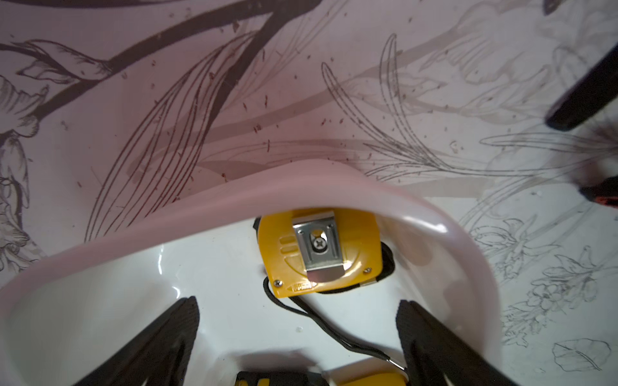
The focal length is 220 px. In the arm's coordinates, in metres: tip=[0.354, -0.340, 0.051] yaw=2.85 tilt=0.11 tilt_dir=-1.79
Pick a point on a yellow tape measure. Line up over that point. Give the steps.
Yellow tape measure: at (321, 251)
Where the gripper would land: (300, 289)
Gap right in the picture ≈ 0.009 m
Gap up in the picture ≈ 0.022 m
Picture right, in the arm's axes = (cos(yaw), sin(yaw)) = (cos(2.85), sin(2.85)) = (-0.958, 0.287)
Picture up, in the arm's axes = (-sin(yaw), cos(yaw)) = (-0.287, -0.958)
Move = gap right × picture right + gap up × picture up = 0.009 × (-0.958, 0.287) + 0.022 × (-0.287, -0.958) = (-0.015, -0.018) m
New position = tip + move = (0.354, -0.340) + (-0.015, -0.018) = (0.339, -0.358) m
Length of the move = √((-0.015)² + (-0.018)²) = 0.023 m
Lined up before moving (within 0.02 m)? 0.023 ≥ 0.02, so no
